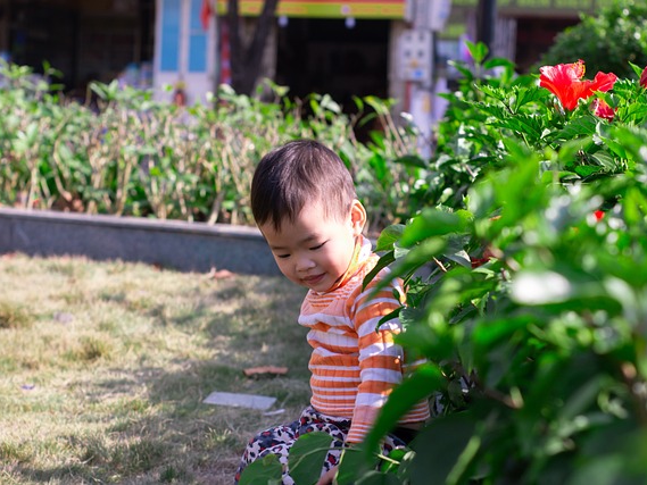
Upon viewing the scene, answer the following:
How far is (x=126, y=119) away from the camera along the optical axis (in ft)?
20.1

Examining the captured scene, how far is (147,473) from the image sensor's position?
2.45 meters

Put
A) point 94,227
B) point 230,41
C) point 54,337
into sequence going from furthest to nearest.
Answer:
point 230,41 > point 94,227 > point 54,337

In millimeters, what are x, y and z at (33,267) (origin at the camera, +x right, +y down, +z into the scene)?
(-1605, 138, 5185)

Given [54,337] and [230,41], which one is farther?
[230,41]

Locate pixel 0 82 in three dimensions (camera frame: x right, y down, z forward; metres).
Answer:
(-4.48, -2.22, 12.99)

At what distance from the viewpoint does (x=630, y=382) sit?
82 centimetres

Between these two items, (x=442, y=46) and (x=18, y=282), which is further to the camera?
(x=442, y=46)

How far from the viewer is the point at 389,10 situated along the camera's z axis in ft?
41.8

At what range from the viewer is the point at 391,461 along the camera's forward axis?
1379mm

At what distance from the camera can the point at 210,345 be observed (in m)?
3.81

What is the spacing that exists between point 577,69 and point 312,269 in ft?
2.26

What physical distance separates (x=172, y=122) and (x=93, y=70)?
1039 centimetres

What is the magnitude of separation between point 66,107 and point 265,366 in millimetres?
3930

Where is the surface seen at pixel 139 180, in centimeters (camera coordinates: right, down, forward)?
(-117, -40, 597)

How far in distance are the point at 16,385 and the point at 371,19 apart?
12.3 m

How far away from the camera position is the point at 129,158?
5836mm

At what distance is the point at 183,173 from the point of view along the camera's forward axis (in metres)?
5.73

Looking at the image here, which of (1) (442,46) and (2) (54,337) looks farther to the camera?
(1) (442,46)

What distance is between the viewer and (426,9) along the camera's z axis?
1286 cm

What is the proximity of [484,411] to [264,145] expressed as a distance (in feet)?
15.5

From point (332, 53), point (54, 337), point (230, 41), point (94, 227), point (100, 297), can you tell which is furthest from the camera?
point (332, 53)

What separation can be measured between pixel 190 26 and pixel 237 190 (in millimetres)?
8876
